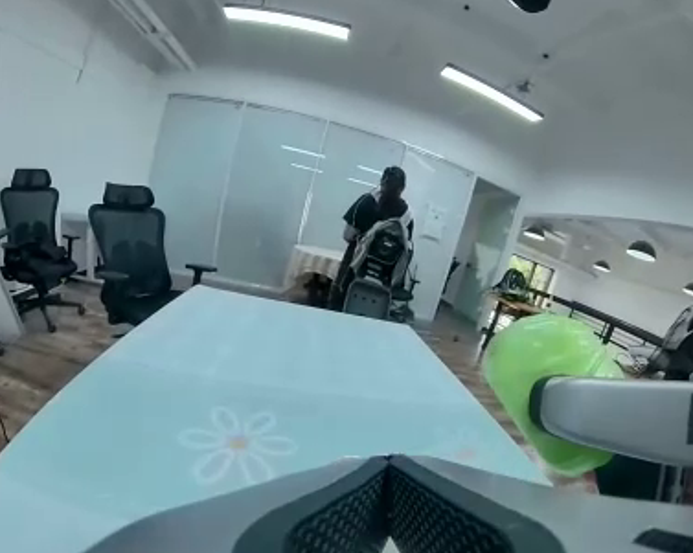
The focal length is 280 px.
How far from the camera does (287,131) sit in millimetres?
3382

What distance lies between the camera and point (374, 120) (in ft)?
11.508

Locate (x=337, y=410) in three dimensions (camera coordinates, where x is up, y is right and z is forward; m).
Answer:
(-0.234, -0.020, 0.448)

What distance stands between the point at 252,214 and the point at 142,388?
11.060ft

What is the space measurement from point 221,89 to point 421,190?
292.0 cm

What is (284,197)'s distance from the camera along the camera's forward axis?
3.528 meters

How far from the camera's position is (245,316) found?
2.517ft

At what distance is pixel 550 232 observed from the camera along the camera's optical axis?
4.047m

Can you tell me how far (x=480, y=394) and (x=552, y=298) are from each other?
6.659 ft

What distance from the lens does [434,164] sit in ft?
12.250

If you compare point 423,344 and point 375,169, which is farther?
point 375,169

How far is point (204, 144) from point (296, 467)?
388.6cm

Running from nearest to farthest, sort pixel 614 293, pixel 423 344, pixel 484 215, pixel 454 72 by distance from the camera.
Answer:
pixel 423 344, pixel 454 72, pixel 614 293, pixel 484 215

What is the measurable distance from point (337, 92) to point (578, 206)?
3476 millimetres

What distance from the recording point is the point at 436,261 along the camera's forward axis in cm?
398.2

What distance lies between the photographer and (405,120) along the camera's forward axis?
3.550 m

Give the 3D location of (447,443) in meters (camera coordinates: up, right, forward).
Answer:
(-0.286, 0.172, 0.398)

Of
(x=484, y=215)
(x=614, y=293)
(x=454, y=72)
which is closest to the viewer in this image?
(x=454, y=72)

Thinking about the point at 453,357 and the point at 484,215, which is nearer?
the point at 453,357

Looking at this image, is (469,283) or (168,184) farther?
(469,283)

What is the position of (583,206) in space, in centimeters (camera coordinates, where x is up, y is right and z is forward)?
(104.7, 303.7, 287.8)

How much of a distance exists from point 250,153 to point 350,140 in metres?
1.248

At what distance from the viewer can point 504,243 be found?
13.293 feet
